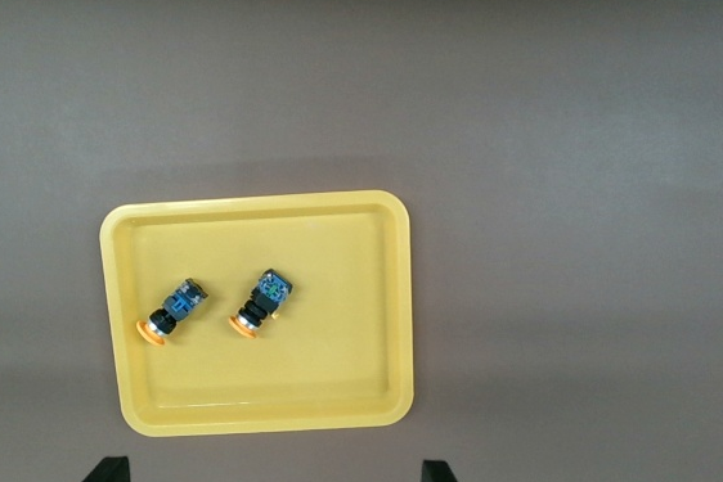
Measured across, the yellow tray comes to 33cm.
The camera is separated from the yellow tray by 58cm.
